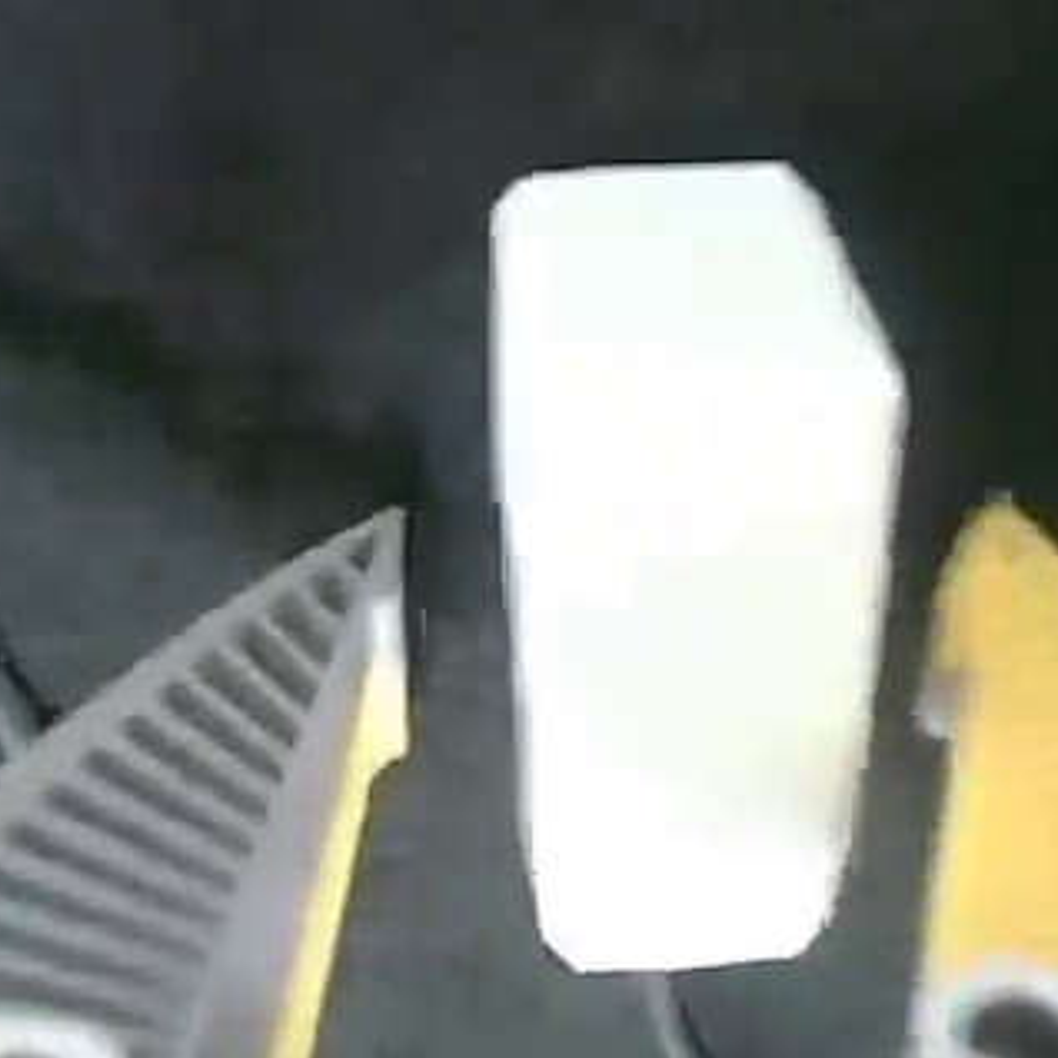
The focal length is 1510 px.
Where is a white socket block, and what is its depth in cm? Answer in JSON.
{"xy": [693, 477], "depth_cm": 9.2}
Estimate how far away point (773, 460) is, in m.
0.09
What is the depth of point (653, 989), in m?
0.14
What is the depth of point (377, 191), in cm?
11.0
